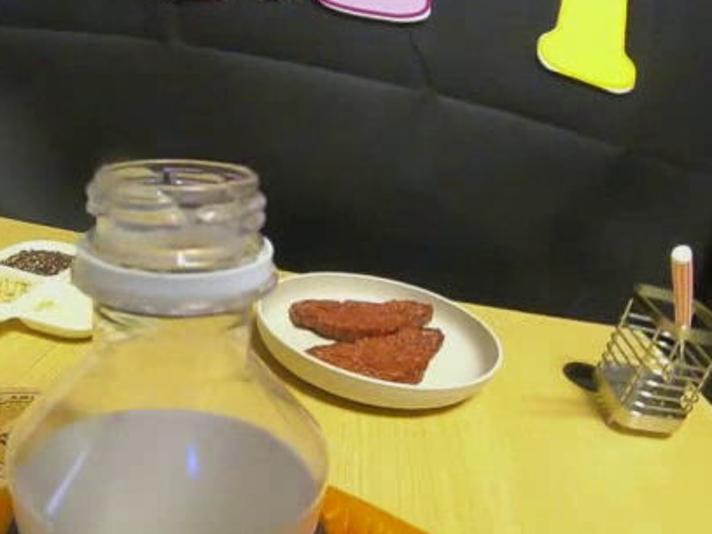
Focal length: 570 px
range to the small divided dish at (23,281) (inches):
15.3
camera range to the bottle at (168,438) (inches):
3.4
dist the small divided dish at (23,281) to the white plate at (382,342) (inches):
11.2
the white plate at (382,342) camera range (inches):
17.0
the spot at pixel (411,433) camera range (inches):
13.5
